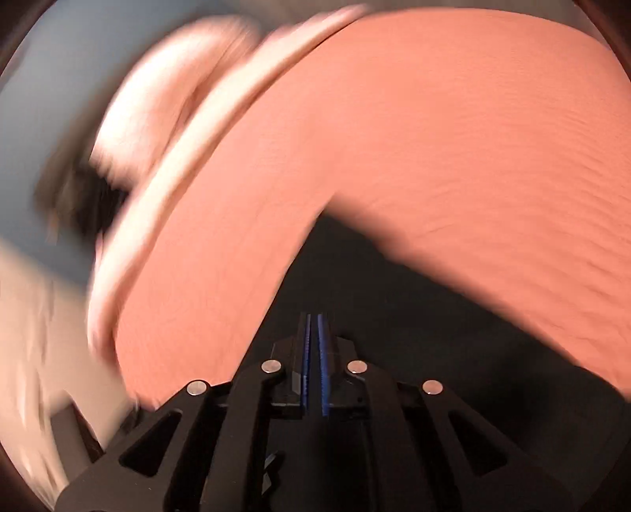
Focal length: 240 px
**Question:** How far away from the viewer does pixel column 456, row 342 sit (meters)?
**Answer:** 0.159 m.

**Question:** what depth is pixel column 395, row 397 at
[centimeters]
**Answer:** 6.5 cm.

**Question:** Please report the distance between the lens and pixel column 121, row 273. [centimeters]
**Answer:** 46.1 cm.

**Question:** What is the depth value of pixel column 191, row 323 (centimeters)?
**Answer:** 30.8 cm.

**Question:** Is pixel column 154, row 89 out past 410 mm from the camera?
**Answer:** Yes.

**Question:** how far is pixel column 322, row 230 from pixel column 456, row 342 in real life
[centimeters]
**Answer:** 17.6 cm.

